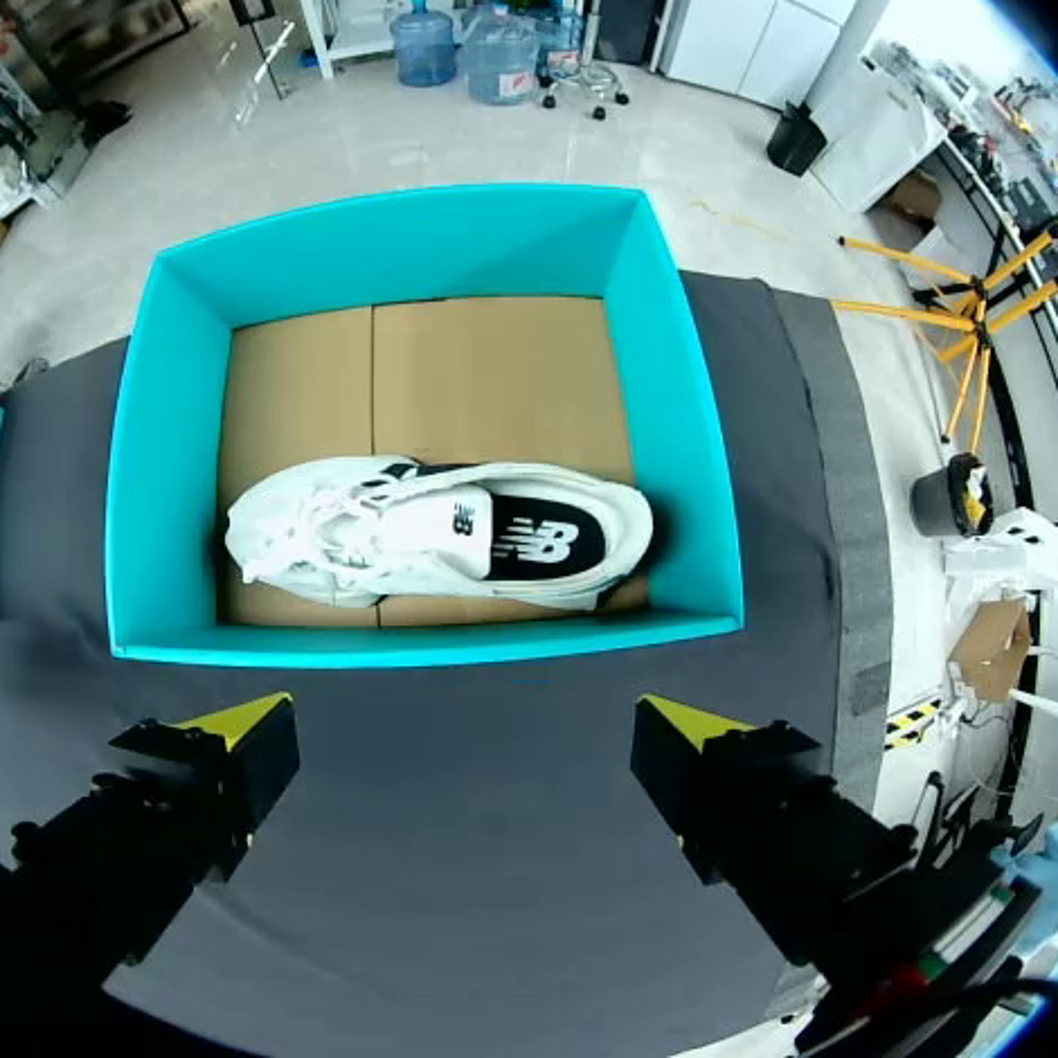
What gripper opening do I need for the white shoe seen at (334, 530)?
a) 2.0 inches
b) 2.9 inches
b
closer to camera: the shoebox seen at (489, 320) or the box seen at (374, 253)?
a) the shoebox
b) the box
b
